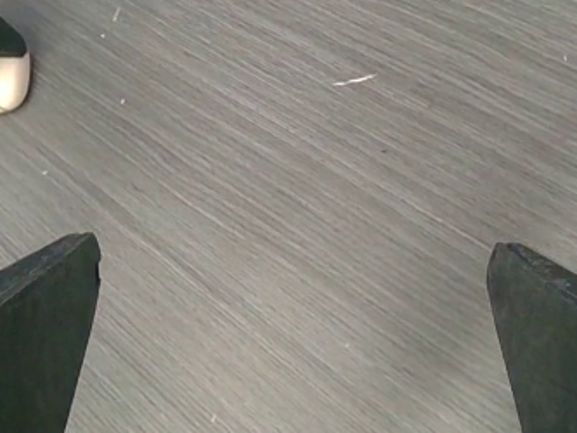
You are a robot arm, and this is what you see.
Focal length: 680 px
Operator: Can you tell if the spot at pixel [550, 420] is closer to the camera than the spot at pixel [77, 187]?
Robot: yes
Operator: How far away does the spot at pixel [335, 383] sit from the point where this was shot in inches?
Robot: 13.9 in
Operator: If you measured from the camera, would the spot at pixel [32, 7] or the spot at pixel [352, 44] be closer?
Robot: the spot at pixel [352, 44]
